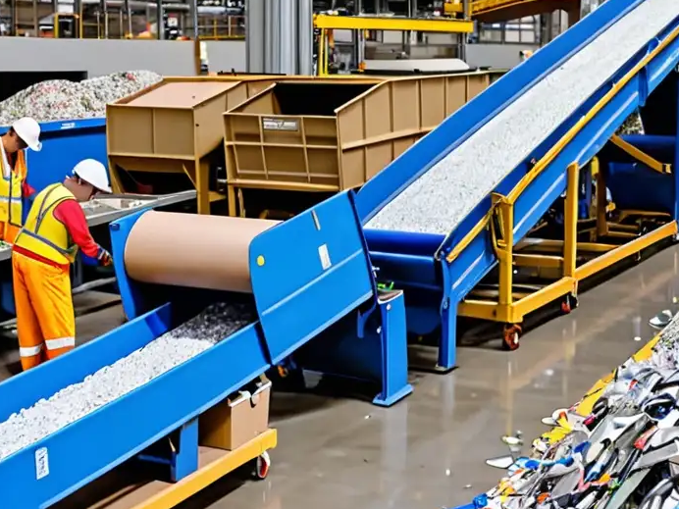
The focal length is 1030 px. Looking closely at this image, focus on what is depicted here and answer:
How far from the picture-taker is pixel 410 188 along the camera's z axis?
8.01 m

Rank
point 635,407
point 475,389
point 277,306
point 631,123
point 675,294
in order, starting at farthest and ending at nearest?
point 631,123 > point 675,294 > point 475,389 > point 277,306 > point 635,407

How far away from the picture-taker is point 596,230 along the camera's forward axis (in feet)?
34.4

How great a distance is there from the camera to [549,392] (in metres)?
6.43

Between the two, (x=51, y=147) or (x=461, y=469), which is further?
(x=51, y=147)

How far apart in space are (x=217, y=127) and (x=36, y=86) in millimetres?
4463

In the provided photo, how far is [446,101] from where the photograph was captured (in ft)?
34.9

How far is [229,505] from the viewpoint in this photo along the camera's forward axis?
16.3ft

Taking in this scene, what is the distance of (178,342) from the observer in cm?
523

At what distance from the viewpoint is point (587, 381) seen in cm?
663

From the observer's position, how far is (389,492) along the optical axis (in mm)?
5038

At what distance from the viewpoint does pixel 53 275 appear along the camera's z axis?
5993 mm

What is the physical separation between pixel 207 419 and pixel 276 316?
619 mm

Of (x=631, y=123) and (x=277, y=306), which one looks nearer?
(x=277, y=306)

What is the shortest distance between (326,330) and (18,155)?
2655 mm

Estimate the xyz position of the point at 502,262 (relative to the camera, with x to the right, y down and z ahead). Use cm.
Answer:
(115, 6, 721)

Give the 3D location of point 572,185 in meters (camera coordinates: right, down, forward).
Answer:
(1.85, -0.54, 8.08)

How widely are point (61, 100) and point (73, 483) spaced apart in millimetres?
9188

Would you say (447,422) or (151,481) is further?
(447,422)

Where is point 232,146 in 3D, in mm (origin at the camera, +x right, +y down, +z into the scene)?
(-956, -962, 9152)

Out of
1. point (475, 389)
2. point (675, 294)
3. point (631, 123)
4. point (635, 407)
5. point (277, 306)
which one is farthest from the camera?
point (631, 123)

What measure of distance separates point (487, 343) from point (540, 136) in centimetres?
177

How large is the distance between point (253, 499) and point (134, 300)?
51.7 inches
